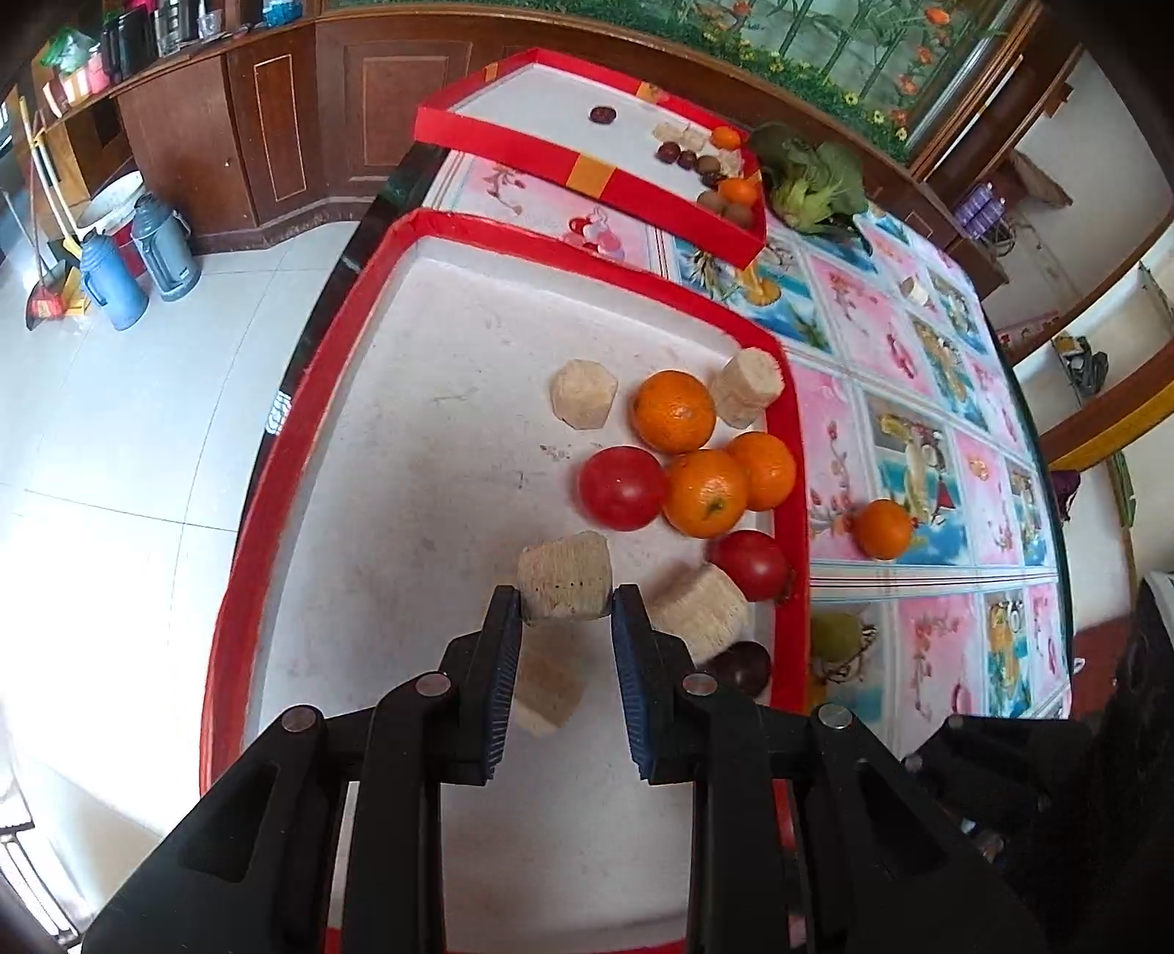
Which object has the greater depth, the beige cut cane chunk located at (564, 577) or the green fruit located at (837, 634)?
green fruit
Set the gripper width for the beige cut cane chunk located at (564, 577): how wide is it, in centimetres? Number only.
2.4
